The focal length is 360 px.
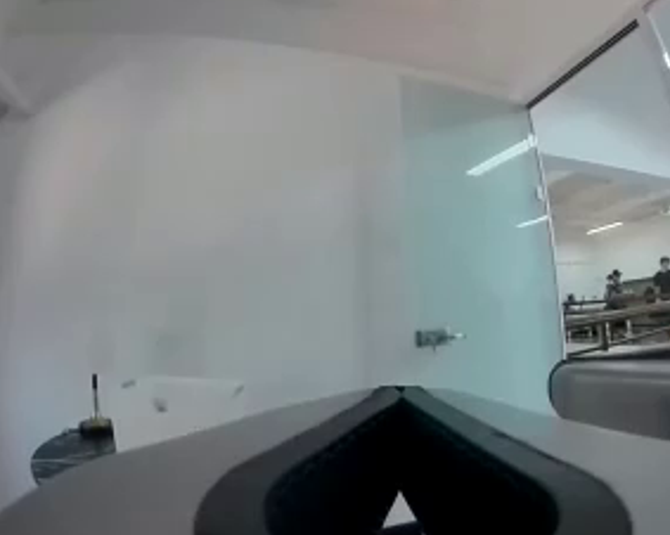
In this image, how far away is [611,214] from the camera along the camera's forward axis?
185.2 cm

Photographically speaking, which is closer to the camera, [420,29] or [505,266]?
[505,266]

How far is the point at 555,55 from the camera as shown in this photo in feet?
5.533

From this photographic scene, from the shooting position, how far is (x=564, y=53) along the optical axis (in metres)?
1.618

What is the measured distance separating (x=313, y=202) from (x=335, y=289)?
0.424 metres

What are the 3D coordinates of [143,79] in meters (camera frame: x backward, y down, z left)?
(-1.593, -0.911, 1.007)

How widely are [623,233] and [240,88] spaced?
7.928ft

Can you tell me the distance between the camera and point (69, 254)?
1.460m

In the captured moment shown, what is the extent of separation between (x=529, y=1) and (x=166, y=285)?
9.108 ft

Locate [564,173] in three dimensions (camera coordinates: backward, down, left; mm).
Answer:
(-1888, -559, -1430)

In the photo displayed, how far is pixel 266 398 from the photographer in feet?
5.086

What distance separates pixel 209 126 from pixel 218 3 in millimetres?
953

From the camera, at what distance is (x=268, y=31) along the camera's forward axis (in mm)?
1850

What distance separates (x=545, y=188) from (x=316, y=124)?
1.393 metres

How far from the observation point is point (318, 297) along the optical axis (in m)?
1.641

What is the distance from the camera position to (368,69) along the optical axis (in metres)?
1.823

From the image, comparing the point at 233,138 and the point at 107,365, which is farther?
the point at 233,138

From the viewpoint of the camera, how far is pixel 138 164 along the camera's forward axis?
5.100 ft

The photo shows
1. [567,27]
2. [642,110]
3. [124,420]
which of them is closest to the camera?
[124,420]

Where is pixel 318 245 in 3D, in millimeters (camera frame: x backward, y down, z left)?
(-1668, -103, 78)

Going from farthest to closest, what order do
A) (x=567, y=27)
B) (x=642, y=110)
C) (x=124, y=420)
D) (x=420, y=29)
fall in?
(x=420, y=29)
(x=567, y=27)
(x=642, y=110)
(x=124, y=420)

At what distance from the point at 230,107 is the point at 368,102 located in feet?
2.372
